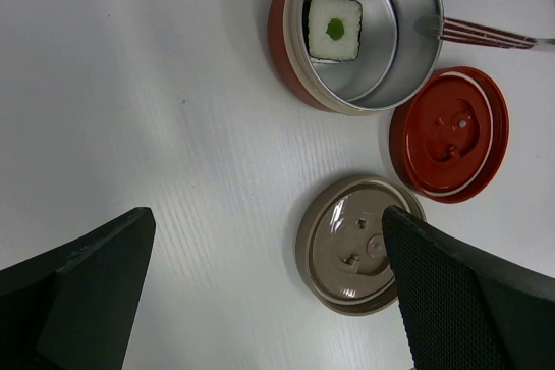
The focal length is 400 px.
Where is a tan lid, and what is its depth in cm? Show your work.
Pixel: (343, 266)
Edge pixels: (332, 308), (376, 178)
Size in pixels = √((376 − 332)² + (308 − 178)²) = 137 px
True size ≈ 11.2 cm
Depth = focal length × true size ÷ size in pixels = 400 × 11.2 ÷ 137 = 32.7 cm
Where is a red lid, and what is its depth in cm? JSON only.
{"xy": [447, 134], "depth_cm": 34.7}
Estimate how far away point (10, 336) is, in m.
0.07
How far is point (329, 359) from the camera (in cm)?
34.0
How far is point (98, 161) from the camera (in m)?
0.25
